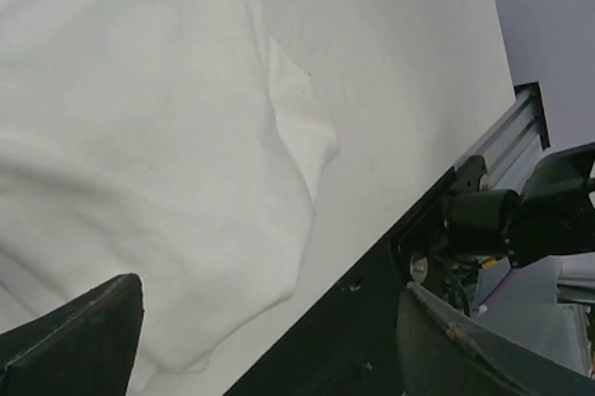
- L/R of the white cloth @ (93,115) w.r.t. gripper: left
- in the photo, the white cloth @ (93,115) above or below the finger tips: above
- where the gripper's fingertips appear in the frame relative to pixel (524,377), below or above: above
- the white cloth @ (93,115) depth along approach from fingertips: 10.5 centimetres
